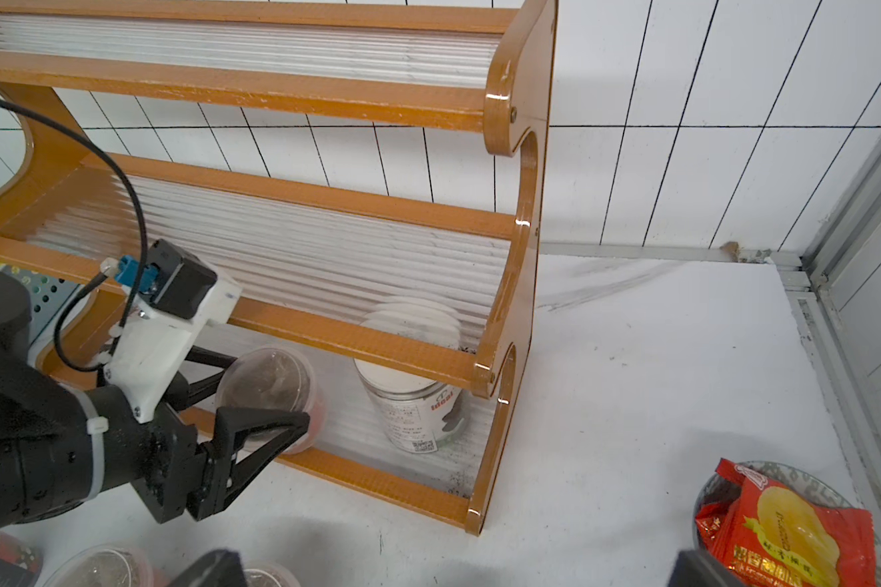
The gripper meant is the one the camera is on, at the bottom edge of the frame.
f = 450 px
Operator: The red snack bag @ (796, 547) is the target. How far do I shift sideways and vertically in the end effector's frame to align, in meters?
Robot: Aligning the claw with the red snack bag @ (796, 547) in the tool frame takes 0.214 m right and 0.159 m down.
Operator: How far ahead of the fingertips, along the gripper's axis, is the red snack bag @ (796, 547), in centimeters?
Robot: Depth-wise, along the approach, the red snack bag @ (796, 547) lies in front of the fingers by 13.2 cm.
